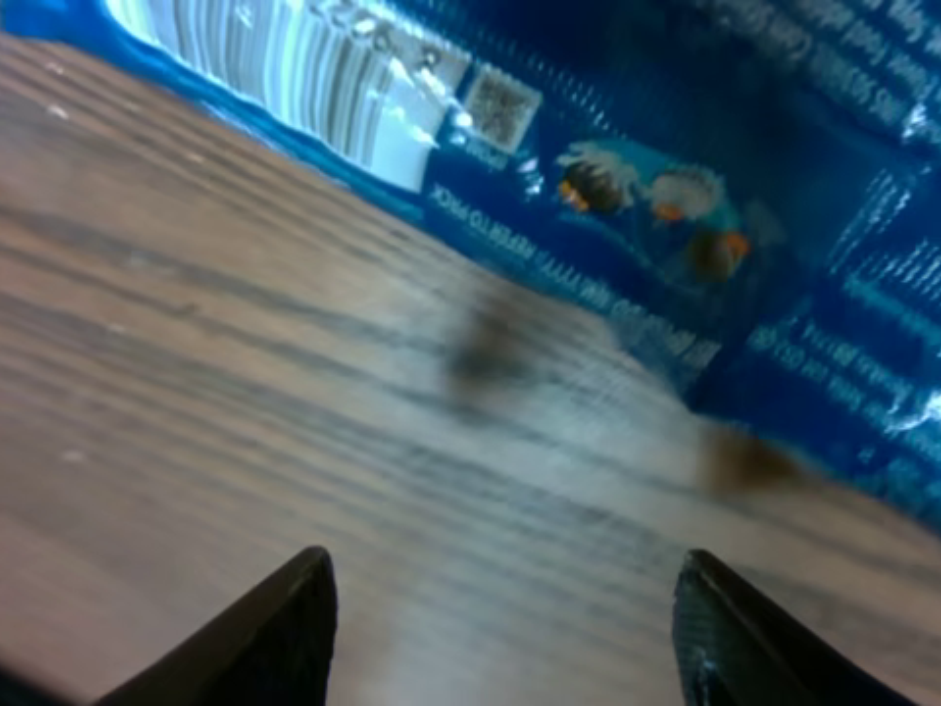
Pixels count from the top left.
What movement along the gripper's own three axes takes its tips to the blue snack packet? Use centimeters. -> 4.0 centimetres to the right; 5.7 centimetres up; 1.1 centimetres forward
